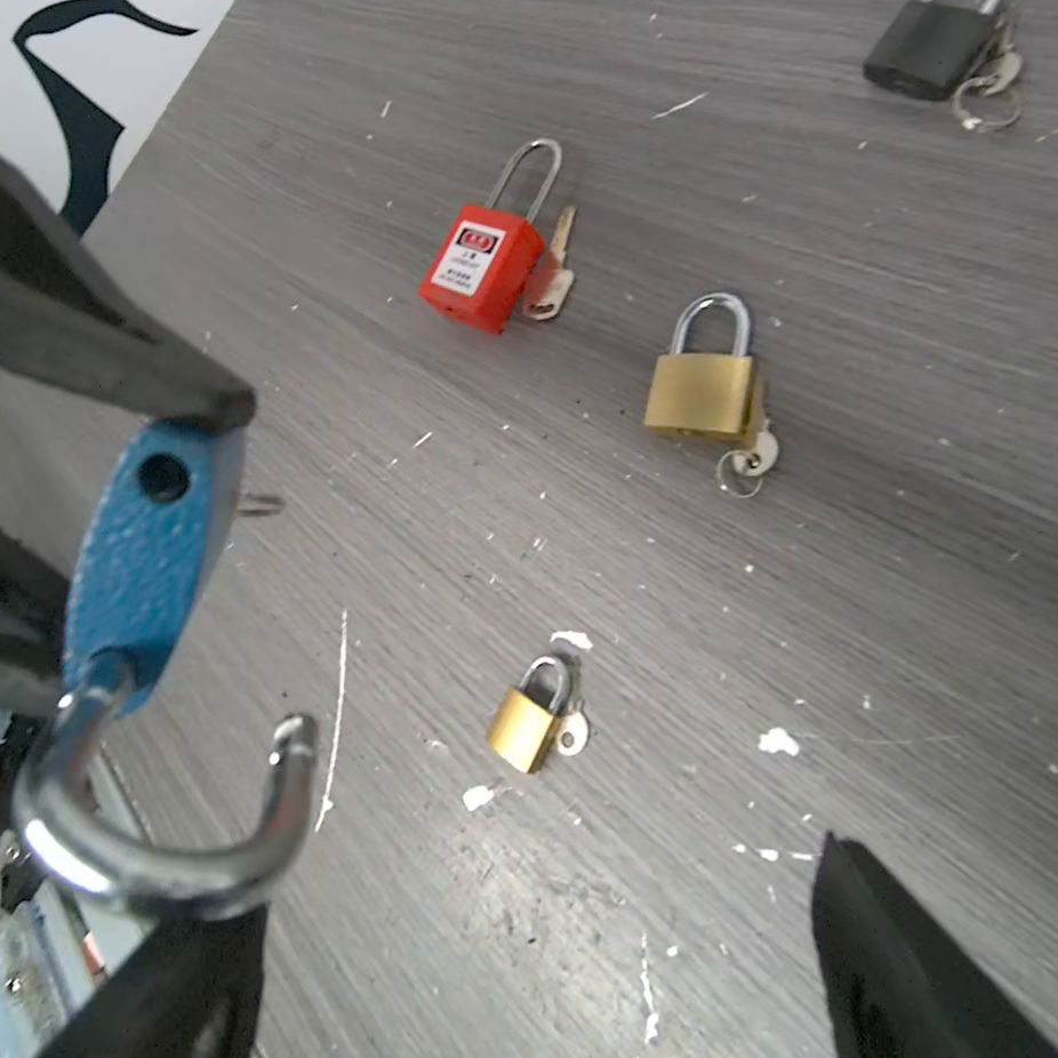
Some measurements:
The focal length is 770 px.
Q: If a hook dragged the larger brass padlock near (704,385) horizontally until it reached the nearer side edge of the picture, would it move left or right?
[A] left
[B] right
A: B
Q: Would turning the camera to the left make the black padlock near (932,47) drift toward the edge of the frame?
[A] no
[B] yes
A: B
Q: Suppose the shackle near (720,299) is to be moved into the red padlock near (475,280)'s column of the photo. Is the needed shift toward the right?
[A] no
[B] yes
A: A
Q: If the photo were mistakenly rotated 180 degrees and then flipped left-to-right, which side of centre would the larger brass padlock near (704,385) be on, right or left?
[A] right
[B] left
A: A
Q: Which edge should a side-to-side scan start from, right or left, if the black padlock near (932,47) is meant to come after the shackle near (720,299)?
[A] right
[B] left
A: B
